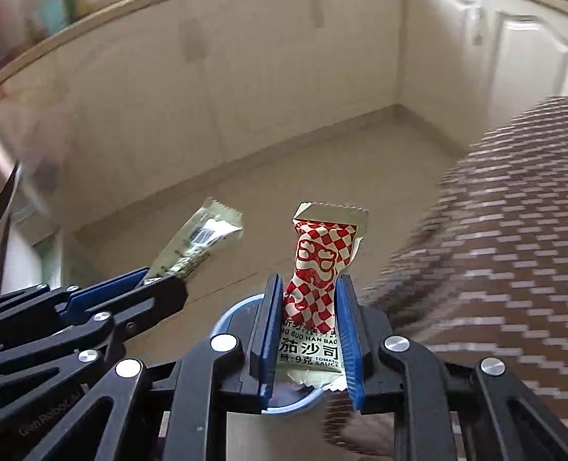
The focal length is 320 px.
> Let me know the depth of the red-checked sauce sachet at (319,281).
Roughly 123 mm.
> the depth at the spot at (449,284)?
143 mm, roughly.
> Estimate the distance between the camera and the spot at (473,31).
It's about 773 mm away.
> which one closer to camera, the spot at (307,64) or the spot at (417,286)?
The spot at (417,286).
> the depth at the spot at (103,62)?
The spot at (103,62) sits about 742 mm away.
> distance from camera to the spot at (480,115)?
About 946 mm.
> The red-checked sauce sachet at (319,281) from the spot at (307,64), distance?
Estimated: 1116 mm.
